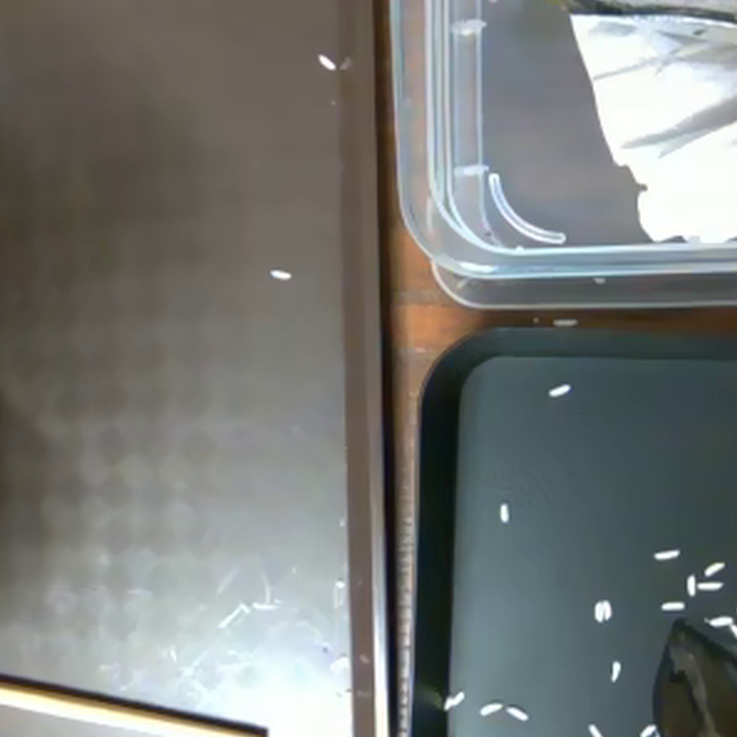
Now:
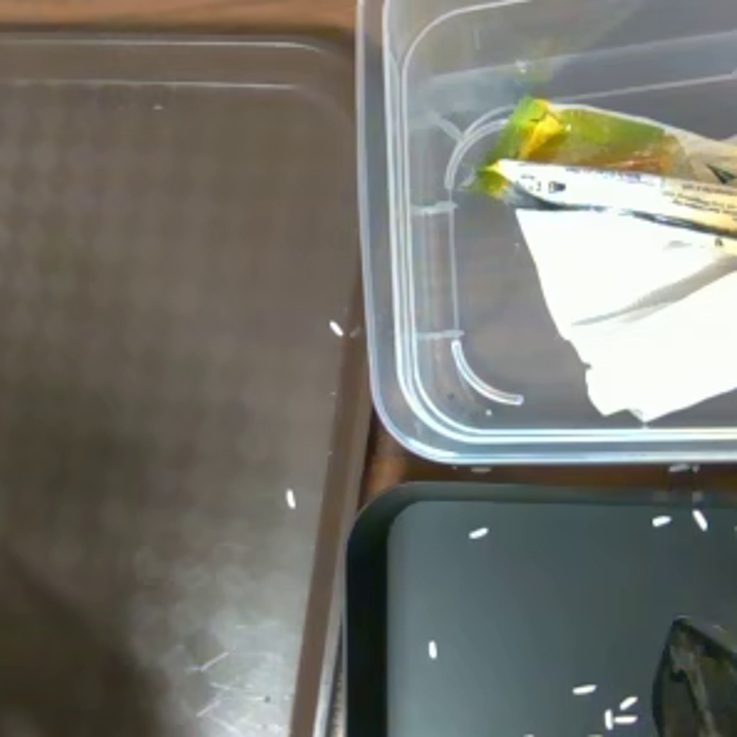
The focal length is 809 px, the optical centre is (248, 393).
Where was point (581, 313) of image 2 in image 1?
[639, 132]
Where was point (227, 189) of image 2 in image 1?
[250, 6]
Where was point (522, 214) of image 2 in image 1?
[579, 22]
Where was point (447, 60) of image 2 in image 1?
out of view
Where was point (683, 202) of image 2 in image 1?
out of view
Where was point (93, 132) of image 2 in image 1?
out of view
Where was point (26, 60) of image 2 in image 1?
out of view
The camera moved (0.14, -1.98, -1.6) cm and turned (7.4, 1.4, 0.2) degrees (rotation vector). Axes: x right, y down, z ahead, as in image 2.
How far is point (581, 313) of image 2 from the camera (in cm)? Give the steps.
In image 1: (639, 132)
Lens distortion: small
With the camera's turn undone = (639, 132) rotated by (-7.4, -1.4, -0.2) degrees = (602, 244)
Shift in y = 244 - 313 = -69 px
Pixels from centre = 244 - 393 = -149 px
Depth = (focal length * move down - pixels from centre * move ahead) / shift = (809 * (-1.98) - (-149) * (-1.6)) / (-69) = (-1601.82 - 238.4) / (-69) = -1840.22 / (-69) = 26.7 cm
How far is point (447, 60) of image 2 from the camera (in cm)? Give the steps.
In image 1: out of view, so can't triangulate
Depth by eye: about 29.2 cm
